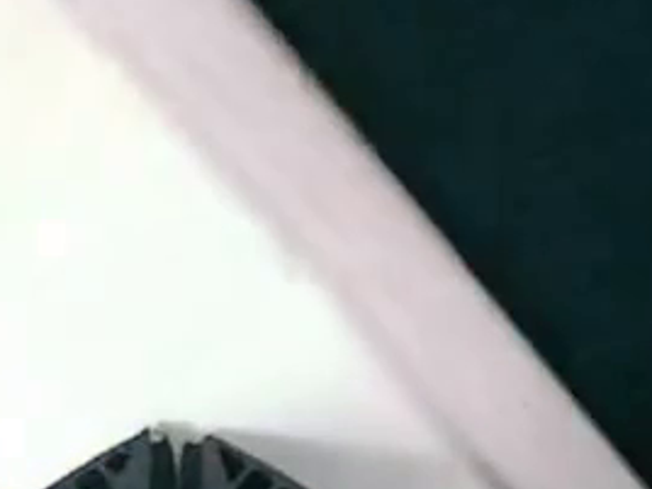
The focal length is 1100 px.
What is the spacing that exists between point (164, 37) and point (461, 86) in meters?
0.03

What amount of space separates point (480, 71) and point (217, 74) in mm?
26

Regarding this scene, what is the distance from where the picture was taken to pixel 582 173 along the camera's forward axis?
0.374 feet

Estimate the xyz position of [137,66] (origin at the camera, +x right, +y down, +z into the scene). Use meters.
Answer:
(-0.018, -0.017, 0.105)

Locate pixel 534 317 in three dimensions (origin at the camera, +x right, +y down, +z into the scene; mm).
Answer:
(22, 8, 118)

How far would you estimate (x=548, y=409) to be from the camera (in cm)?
11.7

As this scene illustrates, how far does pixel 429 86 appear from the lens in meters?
0.11

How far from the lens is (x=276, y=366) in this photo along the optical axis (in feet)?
0.38

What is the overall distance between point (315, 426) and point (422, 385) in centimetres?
1.2

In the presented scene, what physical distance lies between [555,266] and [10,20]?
60mm

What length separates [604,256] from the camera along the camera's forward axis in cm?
11.7

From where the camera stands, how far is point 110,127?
4.26 inches

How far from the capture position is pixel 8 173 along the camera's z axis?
0.357 feet

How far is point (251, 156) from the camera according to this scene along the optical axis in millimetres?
107

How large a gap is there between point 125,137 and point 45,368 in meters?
0.03

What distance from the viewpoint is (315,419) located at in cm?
11.8

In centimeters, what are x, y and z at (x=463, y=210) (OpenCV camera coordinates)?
(1.4, -0.3, 11.4)
